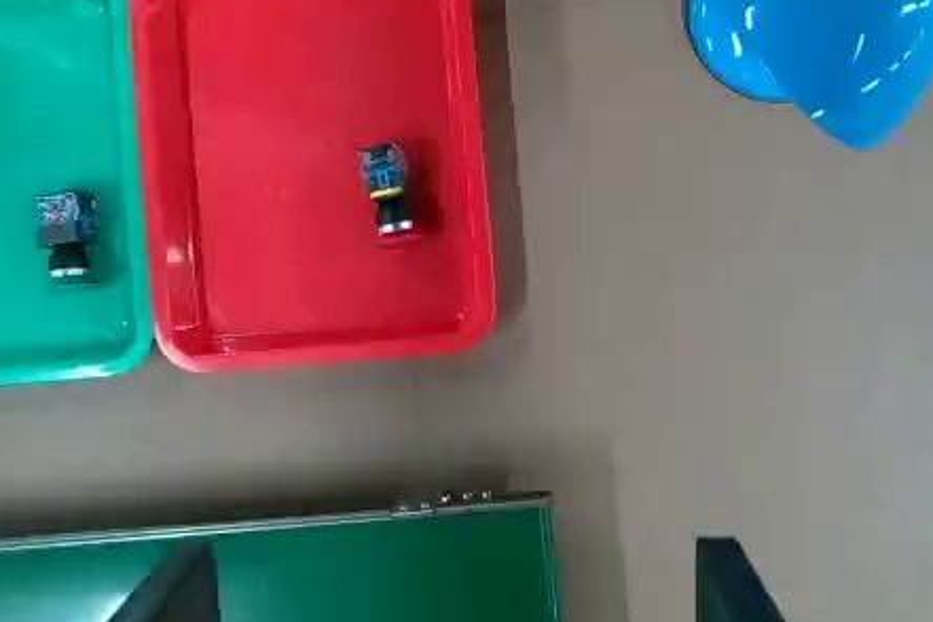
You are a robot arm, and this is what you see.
<question>How far should the hand move laterally to line up with the blue lamp seen at (824,11)? Answer in inches.</question>
<answer>right 5.3</answer>
<question>How far away along the pointing direction is the blue lamp seen at (824,11) from the gripper fingertips? Answer in inches. Leave out the unit.</question>
<answer>7.5</answer>
<question>In the end effector frame, what up/down move lines me up with the blue lamp seen at (824,11)? Answer in inches.</question>
<answer>up 5.2</answer>
